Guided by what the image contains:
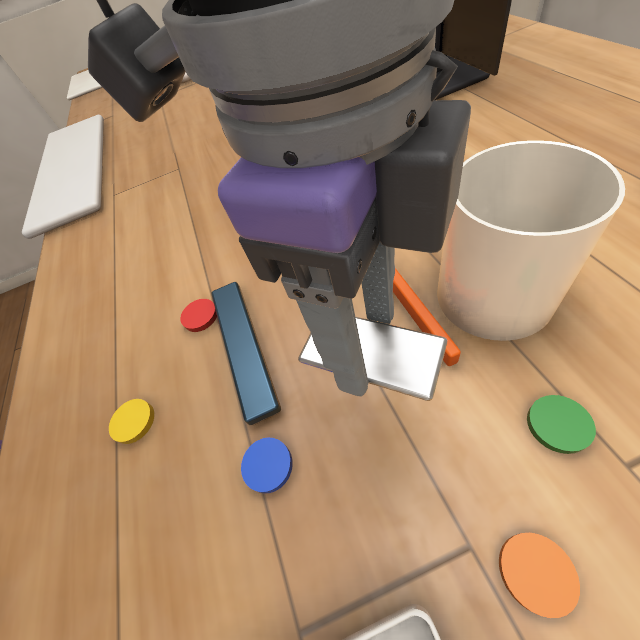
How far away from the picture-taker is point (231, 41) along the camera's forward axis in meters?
0.066

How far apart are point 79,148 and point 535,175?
88.4 cm

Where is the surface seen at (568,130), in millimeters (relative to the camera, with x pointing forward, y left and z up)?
(478, -348, 265)

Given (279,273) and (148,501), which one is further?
(148,501)

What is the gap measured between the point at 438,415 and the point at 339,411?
0.086 meters

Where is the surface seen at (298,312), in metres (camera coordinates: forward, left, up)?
(0.389, 0.025, 0.009)

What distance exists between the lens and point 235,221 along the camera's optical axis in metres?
0.102

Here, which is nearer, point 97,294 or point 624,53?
point 97,294

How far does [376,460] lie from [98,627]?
243 millimetres

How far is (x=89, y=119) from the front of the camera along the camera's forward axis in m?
0.843

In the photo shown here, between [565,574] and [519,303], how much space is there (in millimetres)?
184

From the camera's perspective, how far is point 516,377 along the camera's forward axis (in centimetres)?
29.9

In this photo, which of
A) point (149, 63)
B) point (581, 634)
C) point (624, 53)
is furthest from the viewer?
point (624, 53)

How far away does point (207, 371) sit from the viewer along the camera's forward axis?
36.8 centimetres

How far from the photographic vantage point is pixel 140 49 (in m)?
0.115

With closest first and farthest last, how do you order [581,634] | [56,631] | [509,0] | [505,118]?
1. [581,634]
2. [56,631]
3. [509,0]
4. [505,118]

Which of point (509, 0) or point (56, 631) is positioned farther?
point (509, 0)

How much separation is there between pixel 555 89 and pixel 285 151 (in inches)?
26.66

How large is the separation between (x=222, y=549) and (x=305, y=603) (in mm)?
75

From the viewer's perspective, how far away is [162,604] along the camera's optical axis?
0.842 ft

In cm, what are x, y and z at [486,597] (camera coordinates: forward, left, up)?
(22.3, -10.9, -18.1)

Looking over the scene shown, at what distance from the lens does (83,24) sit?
1.236 meters

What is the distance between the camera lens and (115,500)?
0.309 m
